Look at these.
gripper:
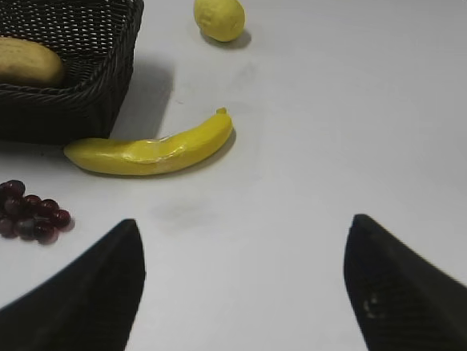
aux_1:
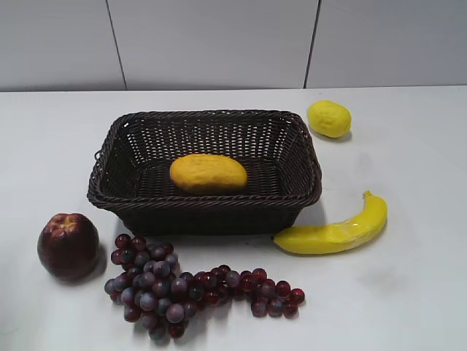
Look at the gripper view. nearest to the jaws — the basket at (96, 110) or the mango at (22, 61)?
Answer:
The nearer one: the basket.
